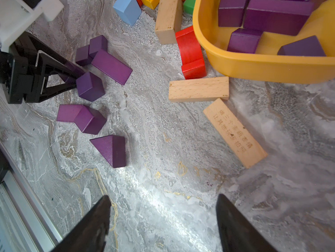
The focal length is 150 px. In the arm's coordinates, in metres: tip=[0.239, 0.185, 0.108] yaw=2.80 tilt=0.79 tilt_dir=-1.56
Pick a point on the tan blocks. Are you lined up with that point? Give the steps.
Tan blocks: at (198, 89)
Spot straight below the gripper: (187, 183)
Offset right in the picture ≈ 0.022 m
Offset up in the picture ≈ 0.106 m
Picture right, in the arm's axes = (cos(yaw), sin(yaw)) = (cos(2.80), sin(2.80)) = (-0.942, 0.335)
Picture up, in the arm's axes = (-sin(yaw), cos(yaw)) = (-0.335, -0.942)
Move = offset right × picture right + offset up × picture up = 0.022 × (-0.942, 0.335) + 0.106 × (-0.335, -0.942) = (-0.056, -0.092) m
Target = tip + move = (0.239, 0.185) + (-0.056, -0.092) = (0.183, 0.093) m
Length of the move = √((-0.056)² + (-0.092)²) = 0.108 m
Lined up (within 0.02 m)? 0.108 ≥ 0.02, so no
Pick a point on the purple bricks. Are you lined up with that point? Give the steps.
Purple bricks: at (112, 67)
Spot straight below the gripper: (187, 183)
Offset right in the picture ≈ -0.115 m
Offset up in the picture ≈ 0.164 m
Picture right, in the arm's axes = (cos(yaw), sin(yaw)) = (cos(2.80), sin(2.80)) = (-0.942, 0.335)
Picture up, in the arm's axes = (-sin(yaw), cos(yaw)) = (-0.335, -0.942)
Move = offset right × picture right + offset up × picture up = -0.115 × (-0.942, 0.335) + 0.164 × (-0.335, -0.942) = (0.053, -0.193) m
Target = tip + move = (0.239, 0.185) + (0.053, -0.193) = (0.292, -0.008) m
Length of the move = √(0.053² + (-0.193)²) = 0.200 m
Lined up (within 0.02 m)? 0.200 ≥ 0.02, so no
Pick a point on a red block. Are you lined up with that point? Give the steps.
Red block: at (189, 50)
Spot straight below the gripper: (187, 183)
Offset right in the picture ≈ 0.013 m
Offset up in the picture ≈ 0.162 m
Picture right, in the arm's axes = (cos(yaw), sin(yaw)) = (cos(2.80), sin(2.80)) = (-0.942, 0.335)
Picture up, in the arm's axes = (-sin(yaw), cos(yaw)) = (-0.335, -0.942)
Move = offset right × picture right + offset up × picture up = 0.013 × (-0.942, 0.335) + 0.162 × (-0.335, -0.942) = (-0.067, -0.148) m
Target = tip + move = (0.239, 0.185) + (-0.067, -0.148) = (0.172, 0.037) m
Length of the move = √((-0.067)² + (-0.148)²) = 0.162 m
Lined up (within 0.02 m)? 0.162 ≥ 0.02, so no
